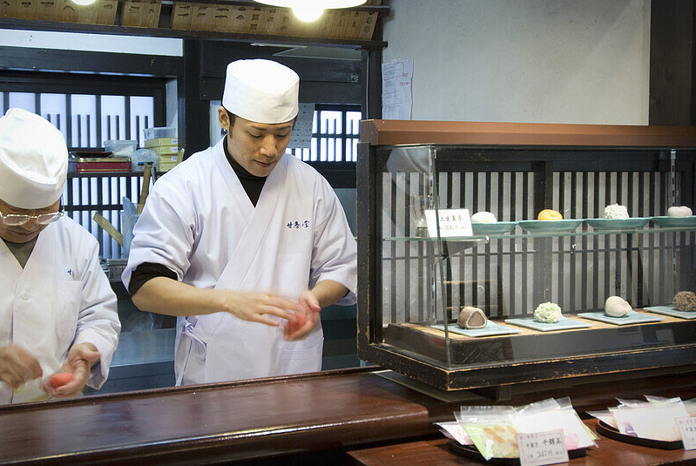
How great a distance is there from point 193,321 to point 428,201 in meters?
1.14

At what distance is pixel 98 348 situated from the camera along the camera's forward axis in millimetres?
2228

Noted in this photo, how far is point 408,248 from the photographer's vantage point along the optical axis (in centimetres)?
192

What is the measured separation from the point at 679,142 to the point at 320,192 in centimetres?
120

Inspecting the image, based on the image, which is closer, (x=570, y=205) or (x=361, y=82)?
(x=570, y=205)

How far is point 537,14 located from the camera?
331 cm

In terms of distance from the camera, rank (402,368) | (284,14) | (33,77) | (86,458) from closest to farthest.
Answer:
(86,458) < (402,368) < (284,14) < (33,77)

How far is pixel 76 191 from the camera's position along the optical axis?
224 inches

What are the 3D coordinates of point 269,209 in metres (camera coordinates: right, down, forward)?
(-0.27, -0.08, 2.62)

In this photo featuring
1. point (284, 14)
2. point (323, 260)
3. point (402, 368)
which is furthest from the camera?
point (284, 14)

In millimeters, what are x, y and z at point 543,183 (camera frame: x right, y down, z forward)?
(540, -137, 2127)

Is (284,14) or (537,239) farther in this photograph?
(284,14)

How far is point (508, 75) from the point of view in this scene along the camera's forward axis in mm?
3472

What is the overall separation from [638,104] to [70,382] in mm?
2201

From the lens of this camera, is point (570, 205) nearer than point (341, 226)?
Yes

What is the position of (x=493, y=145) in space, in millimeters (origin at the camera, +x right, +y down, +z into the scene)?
(367, -220, 1939)

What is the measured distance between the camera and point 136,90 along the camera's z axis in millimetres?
5946

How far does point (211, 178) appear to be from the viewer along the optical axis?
8.59 feet

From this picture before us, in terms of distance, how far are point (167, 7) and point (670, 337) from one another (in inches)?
112

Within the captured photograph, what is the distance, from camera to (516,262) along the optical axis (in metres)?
2.04

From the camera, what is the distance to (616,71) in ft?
9.69

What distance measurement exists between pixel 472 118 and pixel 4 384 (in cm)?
249

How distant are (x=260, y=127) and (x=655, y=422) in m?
1.45
